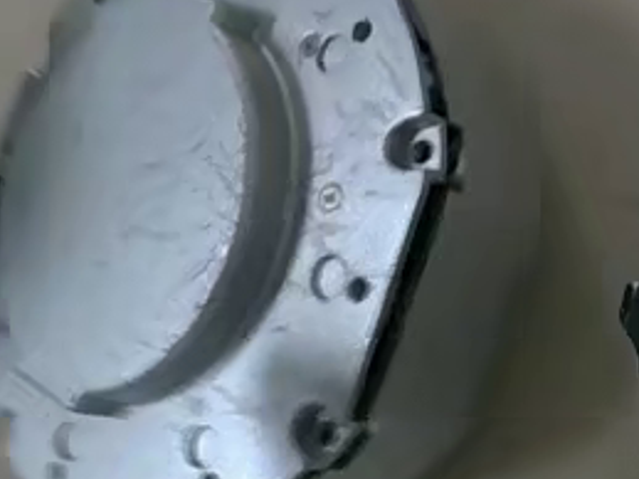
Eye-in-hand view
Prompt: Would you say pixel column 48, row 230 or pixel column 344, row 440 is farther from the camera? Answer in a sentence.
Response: It would be pixel column 48, row 230.

